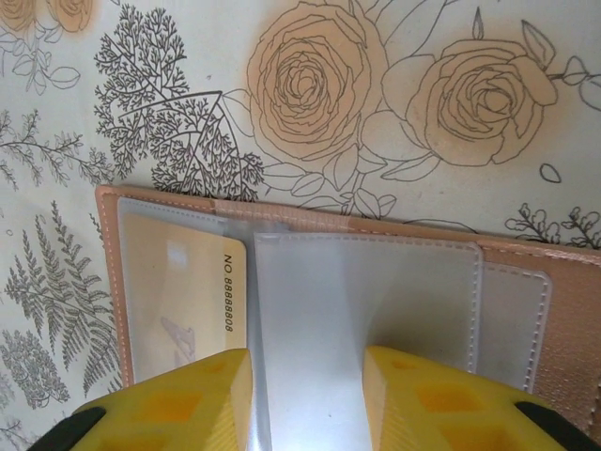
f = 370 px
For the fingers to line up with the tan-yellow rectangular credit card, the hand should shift 4.0 cm to the left.
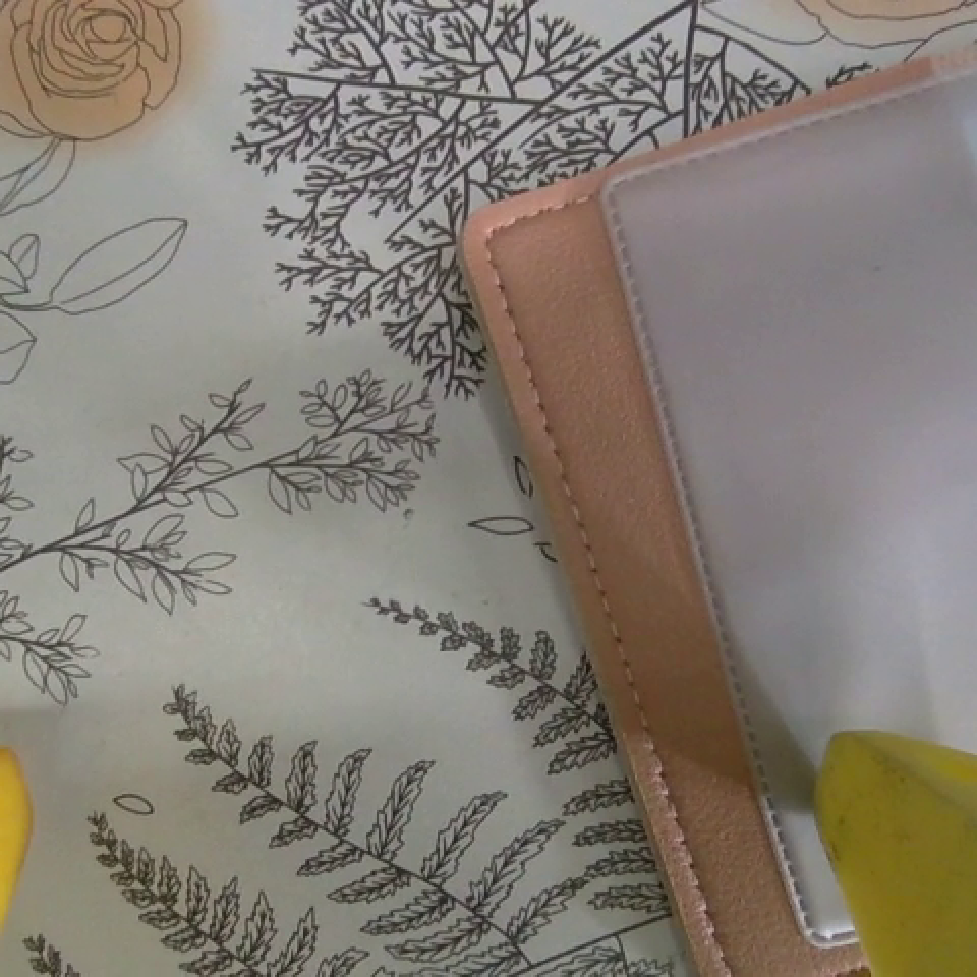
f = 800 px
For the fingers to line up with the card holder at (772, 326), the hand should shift 4.3 cm to the right.
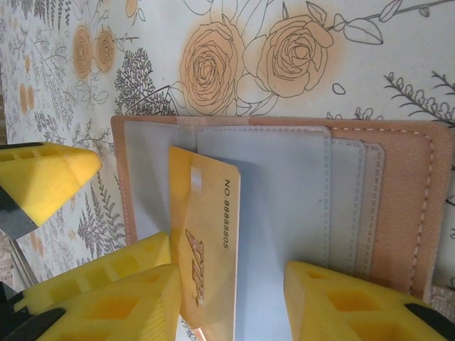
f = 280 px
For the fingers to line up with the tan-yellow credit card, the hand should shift 1.1 cm to the left.
